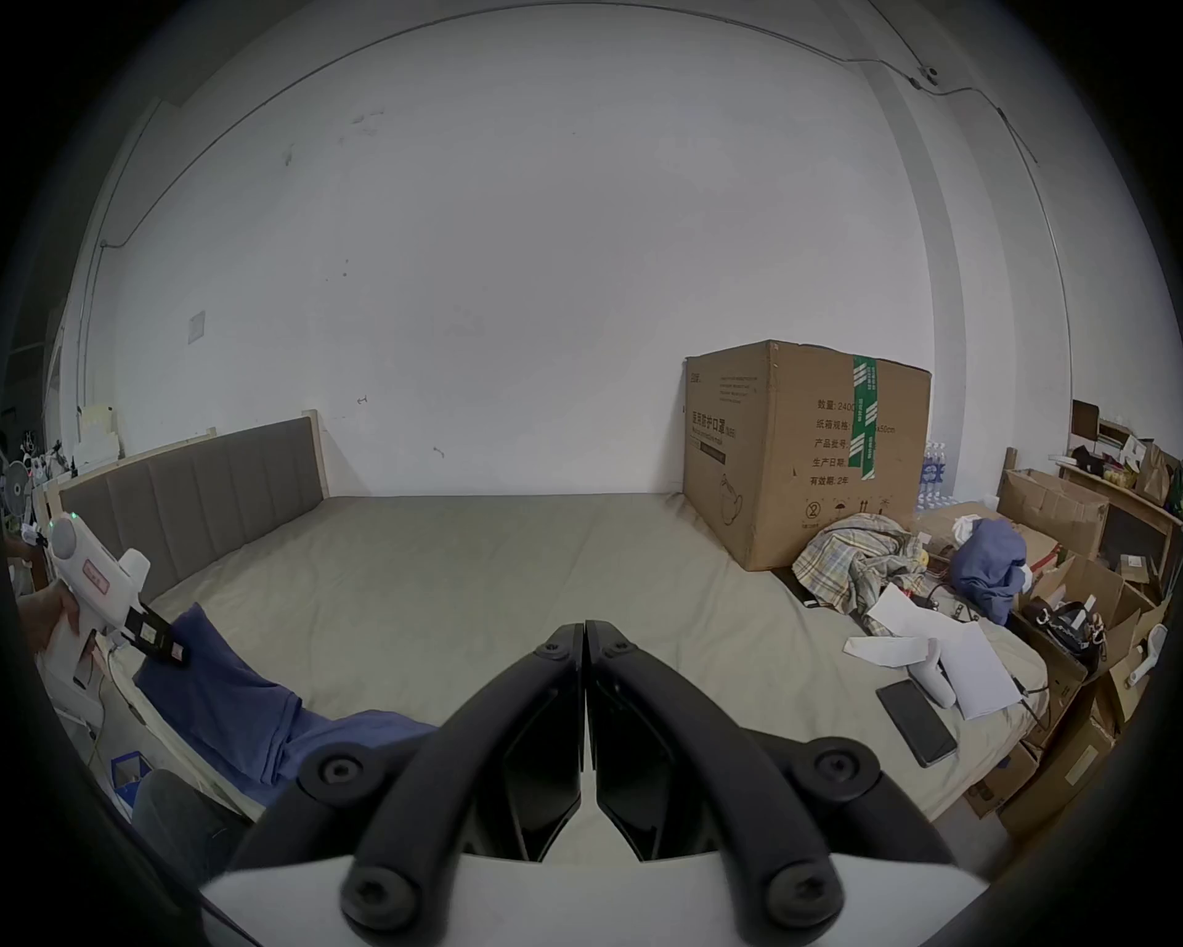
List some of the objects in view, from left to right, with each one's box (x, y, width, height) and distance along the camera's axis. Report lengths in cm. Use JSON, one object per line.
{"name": "large cardboard box", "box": [684, 341, 246, 230], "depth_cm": 64.1}
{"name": "plaid shirt", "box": [792, 514, 133, 101], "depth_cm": 54.3}

